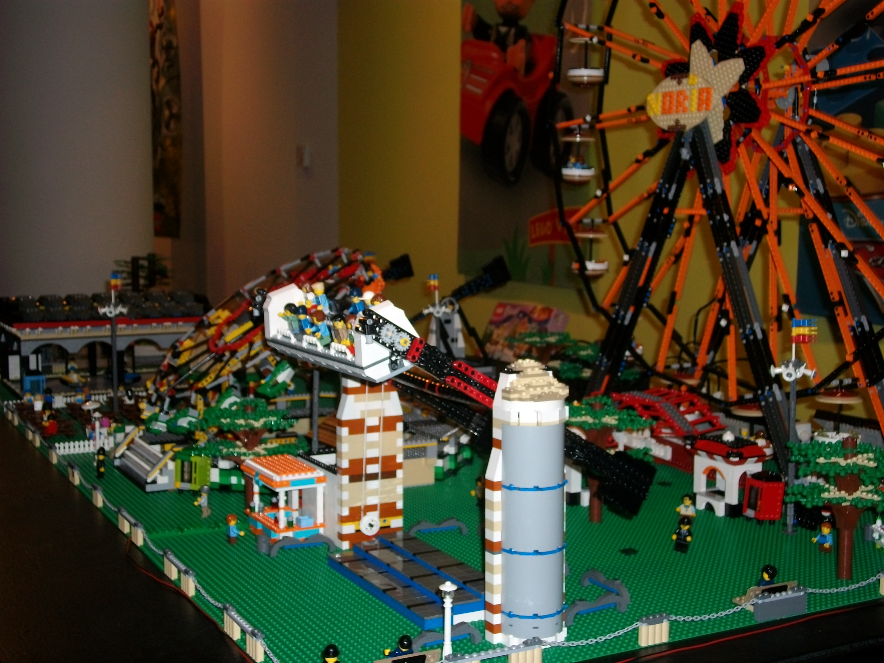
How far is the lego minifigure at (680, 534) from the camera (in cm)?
152.6
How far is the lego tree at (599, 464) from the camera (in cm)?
165.5
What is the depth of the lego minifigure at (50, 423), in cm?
221.3
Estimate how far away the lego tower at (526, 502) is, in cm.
121.6
